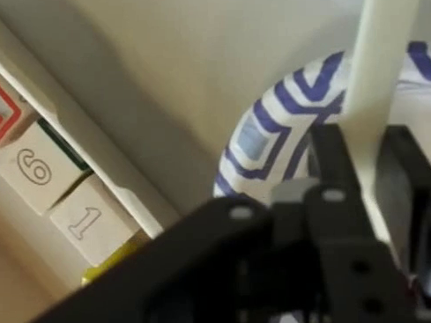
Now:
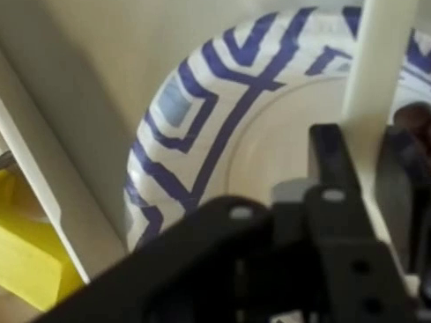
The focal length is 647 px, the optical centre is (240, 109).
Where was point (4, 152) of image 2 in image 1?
[136, 232]
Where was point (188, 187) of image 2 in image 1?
hidden
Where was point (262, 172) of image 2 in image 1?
hidden
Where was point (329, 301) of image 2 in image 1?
on the gripper
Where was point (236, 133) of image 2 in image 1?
hidden
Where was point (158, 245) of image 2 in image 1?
on the gripper
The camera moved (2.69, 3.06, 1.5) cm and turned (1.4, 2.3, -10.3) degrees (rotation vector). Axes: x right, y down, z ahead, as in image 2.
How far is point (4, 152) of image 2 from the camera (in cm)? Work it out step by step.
Same point in image 1: (136, 232)
Lens distortion: small
Corrected for the turn = (136, 232) rotated by (-1.4, -2.3, 10.3) degrees = (87, 226)
Parallax in x = 87 − 4 = 83 px
Pixels from centre = 87 − 240 = -153 px
Depth = (focal length × move right − pixels from centre × move ahead) ÷ parallax = (647 × 2.69 − (-153) × 1.5) ÷ 83 = (1740.43 − (-229.5)) ÷ 83 = 1969.93 ÷ 83 = 23.7 cm
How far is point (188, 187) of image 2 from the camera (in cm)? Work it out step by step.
Same point in image 1: hidden, so can't triangulate
Estimated depth ≈ 21.4 cm
